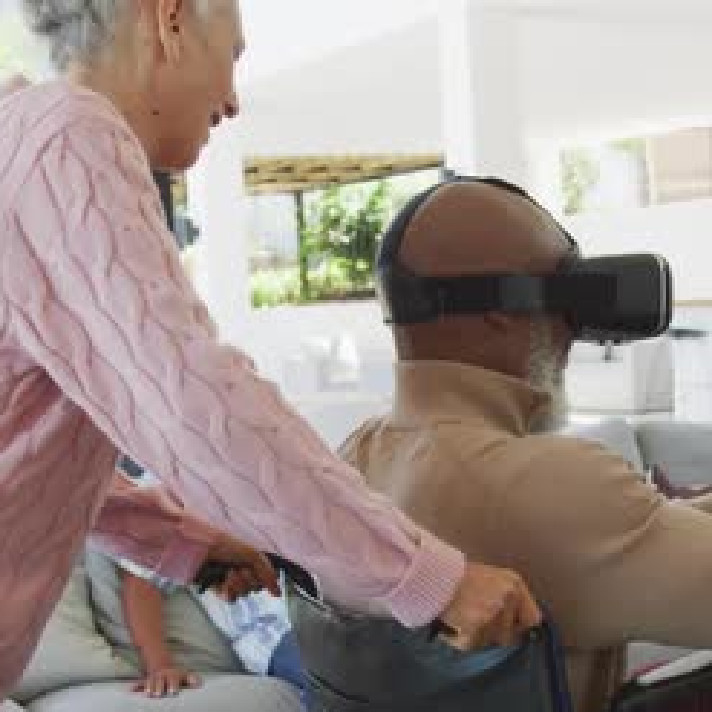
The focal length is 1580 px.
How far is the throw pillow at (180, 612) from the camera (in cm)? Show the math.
Endpoints: (88, 598), (246, 671)
Real size ≈ 37.7 cm
Size in the image = √((246 - 88)² + (671 - 598)²) = 174 px
Distance from the camera = focal length × real size / size in the image = 1580 × 37.7 / 174 = 342.3 cm
